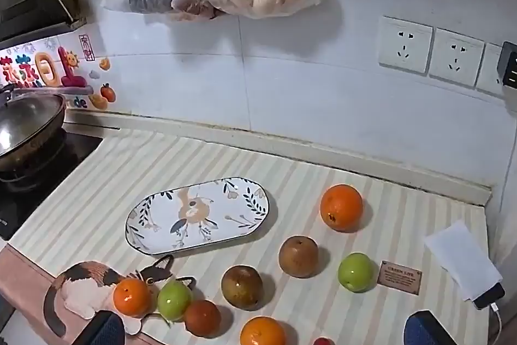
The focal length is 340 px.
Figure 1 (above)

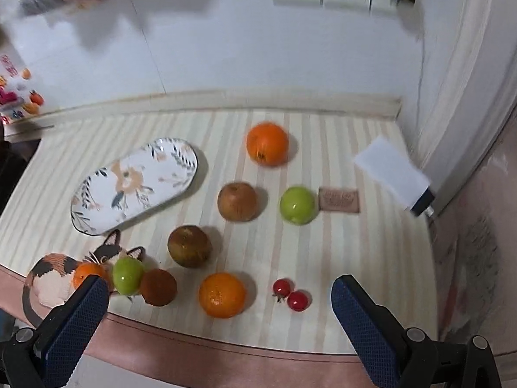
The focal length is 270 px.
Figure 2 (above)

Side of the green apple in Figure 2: left.
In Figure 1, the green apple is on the right.
